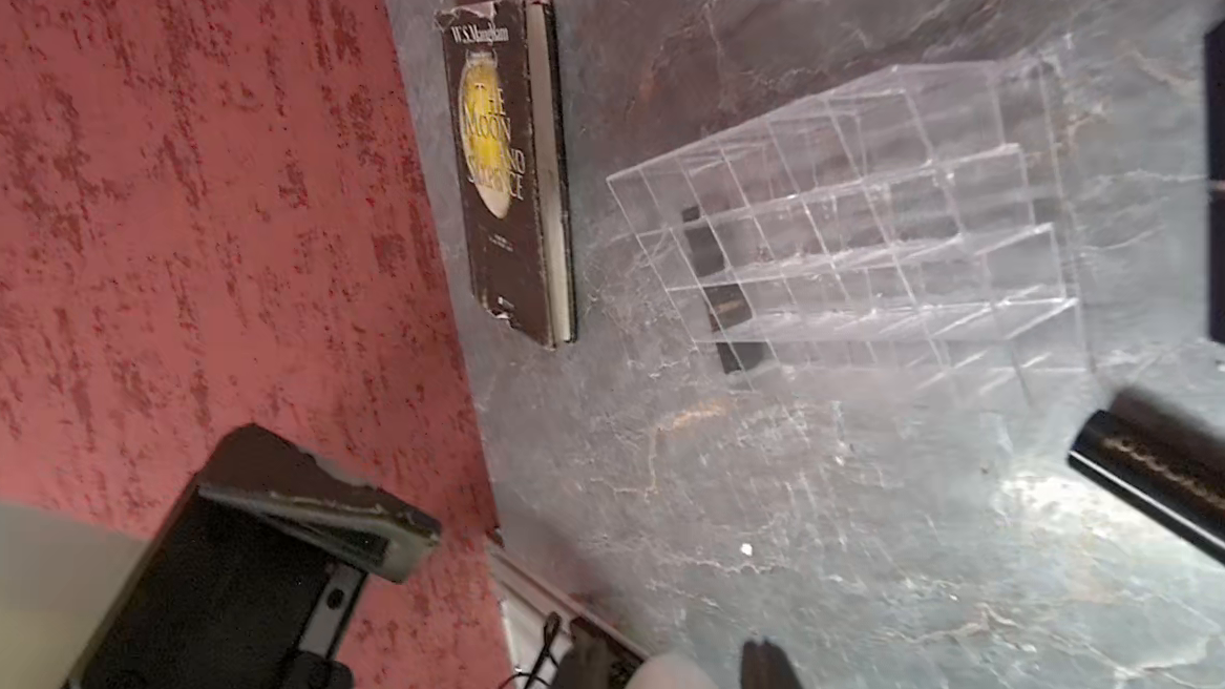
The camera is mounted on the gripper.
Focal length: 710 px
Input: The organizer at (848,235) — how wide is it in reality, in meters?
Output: 0.119 m
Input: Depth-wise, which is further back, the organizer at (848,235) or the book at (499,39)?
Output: the book
